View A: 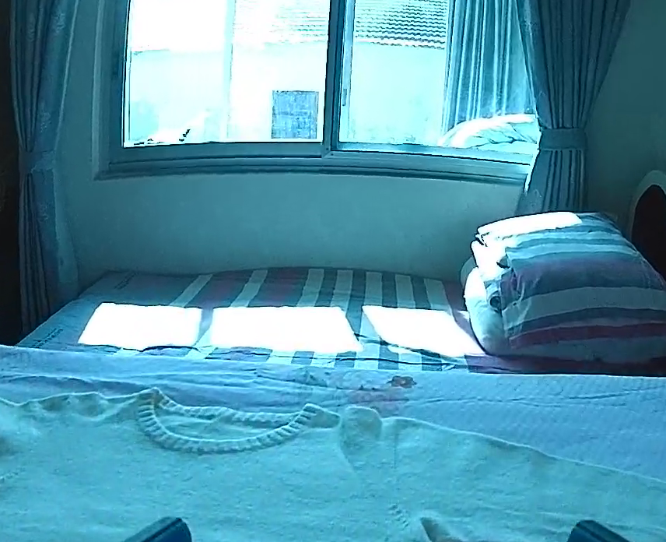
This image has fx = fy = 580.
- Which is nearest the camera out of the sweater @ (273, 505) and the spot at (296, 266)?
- Of the sweater @ (273, 505) and the spot at (296, 266), the camera is closer to the sweater @ (273, 505).
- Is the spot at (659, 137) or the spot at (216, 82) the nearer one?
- Of the spot at (659, 137) and the spot at (216, 82), the lower depth value goes to the spot at (659, 137).
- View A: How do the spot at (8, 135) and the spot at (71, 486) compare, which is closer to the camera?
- Between the spot at (8, 135) and the spot at (71, 486), the lens is nearest to the spot at (71, 486).
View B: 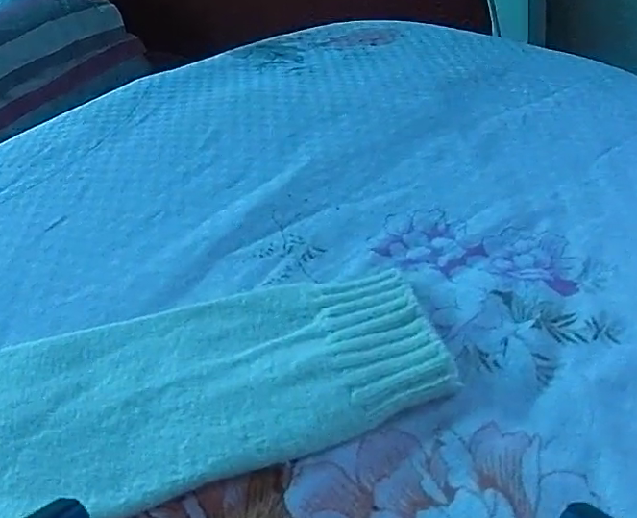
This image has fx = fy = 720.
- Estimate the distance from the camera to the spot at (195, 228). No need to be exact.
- The camera sees the spot at (195, 228) at a depth of 0.3 m.
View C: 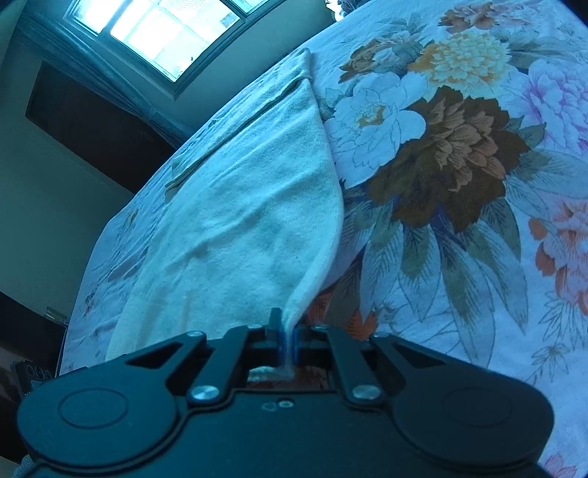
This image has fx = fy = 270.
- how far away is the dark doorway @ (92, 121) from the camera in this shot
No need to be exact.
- The dark doorway @ (92, 121) has a depth from the camera of 1.7 m.
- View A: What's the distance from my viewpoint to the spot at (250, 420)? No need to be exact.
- The estimated depth of the spot at (250, 420) from the camera is 0.5 m.
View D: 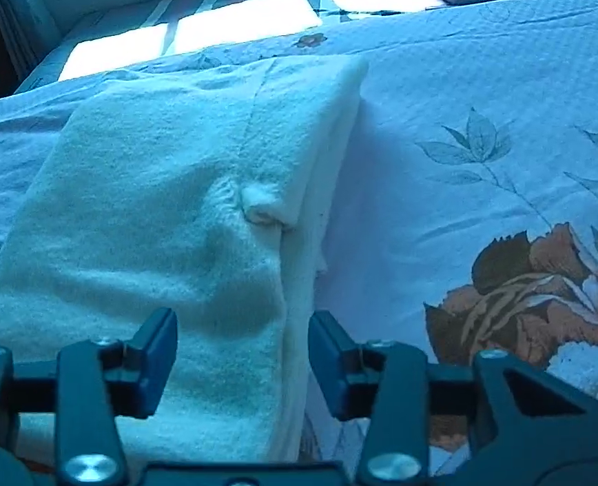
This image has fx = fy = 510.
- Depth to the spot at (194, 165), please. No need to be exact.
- The distance between the camera and the spot at (194, 165) comes out to 0.2 m.
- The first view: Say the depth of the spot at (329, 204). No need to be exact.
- The image puts the spot at (329, 204) at a depth of 2.0 m.
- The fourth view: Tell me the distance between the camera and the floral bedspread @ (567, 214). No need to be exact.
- The floral bedspread @ (567, 214) sits 0.2 m from the camera.
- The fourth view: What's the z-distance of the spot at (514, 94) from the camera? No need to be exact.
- From where the picture was taken, the spot at (514, 94) is about 0.3 m away.
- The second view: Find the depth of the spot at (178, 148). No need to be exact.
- The spot at (178, 148) appears at a camera distance of 0.4 m.
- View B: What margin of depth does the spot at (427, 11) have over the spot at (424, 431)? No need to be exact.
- The depth gap between the spot at (424, 431) and the farther spot at (427, 11) is 0.6 m.
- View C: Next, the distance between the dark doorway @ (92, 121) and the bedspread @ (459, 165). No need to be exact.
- Between the dark doorway @ (92, 121) and the bedspread @ (459, 165), the distance is 2.7 m.
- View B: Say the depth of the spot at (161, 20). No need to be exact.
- The distance from the camera to the spot at (161, 20) is 1.4 m.
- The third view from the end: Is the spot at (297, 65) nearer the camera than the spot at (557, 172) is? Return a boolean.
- false
